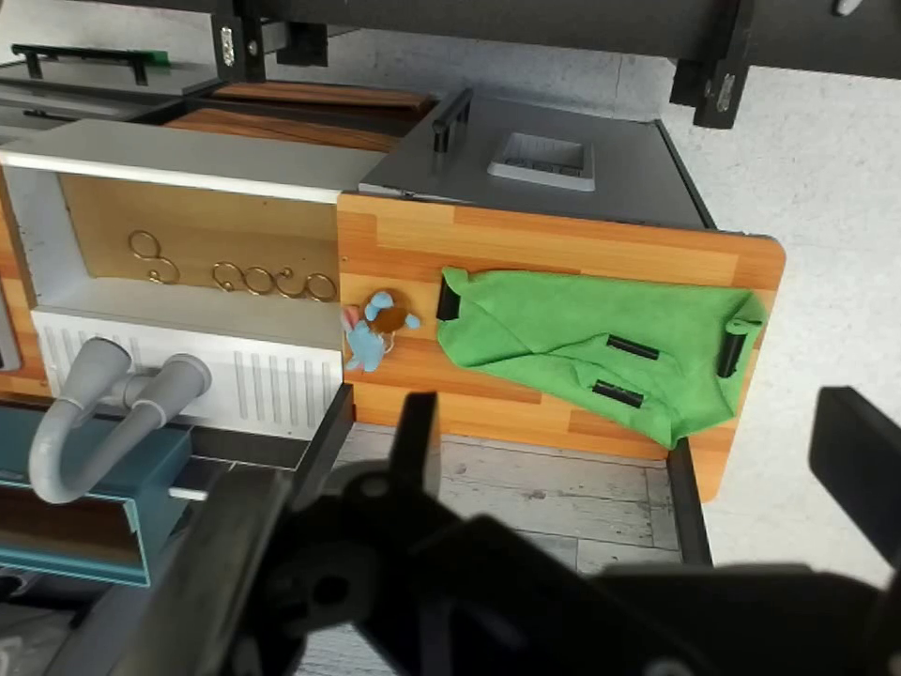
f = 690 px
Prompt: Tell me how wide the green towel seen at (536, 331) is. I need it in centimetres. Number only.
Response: 12.7

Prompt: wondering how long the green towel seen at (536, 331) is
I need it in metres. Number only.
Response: 0.279

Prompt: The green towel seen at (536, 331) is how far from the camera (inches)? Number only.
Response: 25.7

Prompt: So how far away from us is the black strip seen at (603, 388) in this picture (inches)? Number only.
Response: 25.5

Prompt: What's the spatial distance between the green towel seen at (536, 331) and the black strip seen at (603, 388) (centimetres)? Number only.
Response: 8.2

